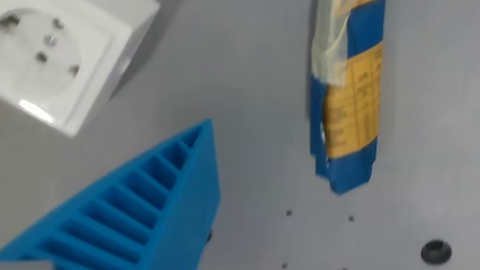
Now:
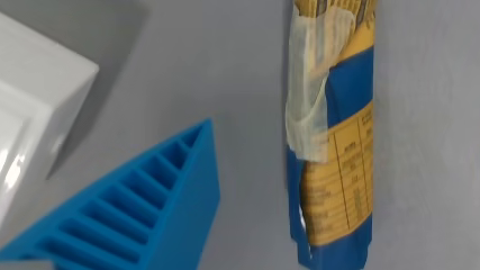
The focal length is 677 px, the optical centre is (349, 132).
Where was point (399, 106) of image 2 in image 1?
[404, 48]
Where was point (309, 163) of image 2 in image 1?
[331, 87]
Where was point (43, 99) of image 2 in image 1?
[125, 21]
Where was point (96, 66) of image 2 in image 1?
[158, 4]
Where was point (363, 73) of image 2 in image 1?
[376, 17]
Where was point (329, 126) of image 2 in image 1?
[348, 57]
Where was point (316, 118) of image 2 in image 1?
[339, 49]
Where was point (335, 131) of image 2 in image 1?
[353, 61]
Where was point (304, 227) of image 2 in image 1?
[323, 140]
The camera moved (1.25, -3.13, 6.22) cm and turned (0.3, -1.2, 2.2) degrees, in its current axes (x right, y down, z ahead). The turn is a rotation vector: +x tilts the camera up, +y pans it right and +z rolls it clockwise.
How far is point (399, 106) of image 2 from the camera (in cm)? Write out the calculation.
Same point in image 1: (404, 48)
Lens distortion: small
Corrected for the turn = (404, 48) rotated by (-0.3, 1.2, -2.2) degrees = (415, 49)
Parallax in y = 49 − 106 = -57 px
Pixels from centre = 49 − 132 = -83 px
Depth = (focal length × move down − pixels from centre × move ahead) / parallax = (677 × (-3.13) − (-83) × 6.22) / (-57) = (-2119.01 − (-516.26)) / (-57) = -1602.75 / (-57) = 28.1 cm
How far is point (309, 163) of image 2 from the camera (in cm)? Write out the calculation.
Same point in image 1: (331, 87)
Lens distortion: small
Corrected for the turn = (331, 87) rotated by (-0.3, 1.2, -2.2) degrees = (344, 91)
Parallax in y = 91 − 163 = -72 px
Pixels from centre = 91 − 132 = -41 px
Depth = (focal length × move down − pixels from centre × move ahead) / parallax = (677 × (-3.13) − (-41) × 6.22) / (-72) = (-2119.01 − (-255.02)) / (-72) = -1863.99 / (-72) = 25.9 cm
